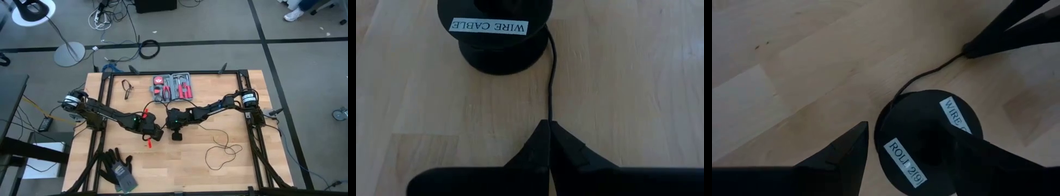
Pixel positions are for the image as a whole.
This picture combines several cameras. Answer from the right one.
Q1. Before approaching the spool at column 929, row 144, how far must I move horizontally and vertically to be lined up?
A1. 1.6 cm to the right; 0.7 cm down.

